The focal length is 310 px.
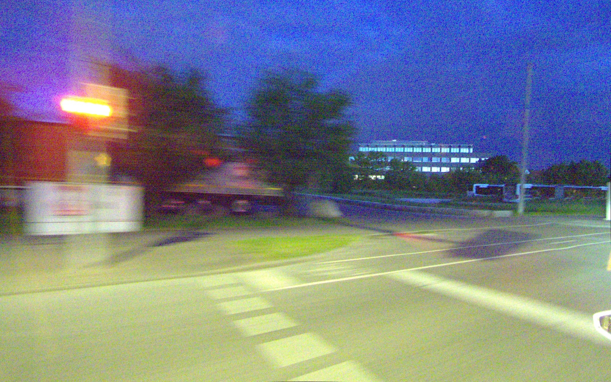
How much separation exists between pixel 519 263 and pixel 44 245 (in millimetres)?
11988

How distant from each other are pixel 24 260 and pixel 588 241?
16.5 metres

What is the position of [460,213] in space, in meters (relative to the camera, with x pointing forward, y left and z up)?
(21.61, -10.54, -1.31)

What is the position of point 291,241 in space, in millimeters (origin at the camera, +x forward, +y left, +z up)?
(9361, 481, -1391)

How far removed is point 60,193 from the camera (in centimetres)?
895

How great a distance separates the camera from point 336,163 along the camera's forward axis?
15.3 m

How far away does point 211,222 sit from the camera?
13155mm

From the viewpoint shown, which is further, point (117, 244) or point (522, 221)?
point (522, 221)

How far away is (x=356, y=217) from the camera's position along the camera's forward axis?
17.7 m

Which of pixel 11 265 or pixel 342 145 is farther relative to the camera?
pixel 342 145

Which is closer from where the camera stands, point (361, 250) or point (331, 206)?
point (361, 250)

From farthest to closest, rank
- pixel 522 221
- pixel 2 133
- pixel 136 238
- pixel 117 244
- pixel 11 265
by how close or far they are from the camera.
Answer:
pixel 522 221 → pixel 2 133 → pixel 136 238 → pixel 117 244 → pixel 11 265

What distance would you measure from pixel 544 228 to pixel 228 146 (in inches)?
587

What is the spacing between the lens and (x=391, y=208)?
84.4 feet

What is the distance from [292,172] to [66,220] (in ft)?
25.0

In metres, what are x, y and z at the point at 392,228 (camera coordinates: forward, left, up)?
(13.53, -3.67, -1.44)

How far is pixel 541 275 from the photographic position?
20.9 feet

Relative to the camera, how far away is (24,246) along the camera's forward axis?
8170 millimetres

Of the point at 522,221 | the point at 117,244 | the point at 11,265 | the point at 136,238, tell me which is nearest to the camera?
the point at 11,265

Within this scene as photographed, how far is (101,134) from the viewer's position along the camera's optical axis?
5.69m

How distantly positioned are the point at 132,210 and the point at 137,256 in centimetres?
289

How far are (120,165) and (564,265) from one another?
1350 cm

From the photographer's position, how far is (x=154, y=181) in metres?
15.2
